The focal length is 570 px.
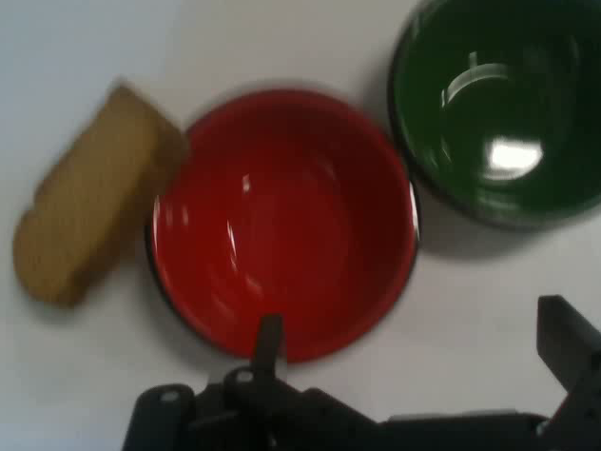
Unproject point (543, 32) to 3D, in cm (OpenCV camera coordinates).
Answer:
(15.2, -12.1, 36.2)

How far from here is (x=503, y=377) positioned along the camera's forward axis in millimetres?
363

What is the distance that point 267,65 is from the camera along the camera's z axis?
0.39 meters

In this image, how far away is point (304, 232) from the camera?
1.209 ft

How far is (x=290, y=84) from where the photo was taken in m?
0.39

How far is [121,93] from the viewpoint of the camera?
35.4cm

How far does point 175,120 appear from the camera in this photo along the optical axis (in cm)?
39.3

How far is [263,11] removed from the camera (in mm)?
399

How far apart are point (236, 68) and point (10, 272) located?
201 millimetres

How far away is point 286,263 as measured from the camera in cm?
36.6

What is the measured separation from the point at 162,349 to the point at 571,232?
27.5 cm

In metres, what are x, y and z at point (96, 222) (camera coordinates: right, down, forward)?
(-0.120, -0.002, 0.342)

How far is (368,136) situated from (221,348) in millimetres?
148

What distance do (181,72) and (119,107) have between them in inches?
2.48

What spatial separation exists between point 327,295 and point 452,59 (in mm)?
170

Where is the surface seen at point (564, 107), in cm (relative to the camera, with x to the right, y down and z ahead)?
(16.9, -7.5, 37.0)

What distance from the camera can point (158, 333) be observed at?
14.71 inches

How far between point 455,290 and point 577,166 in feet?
0.35
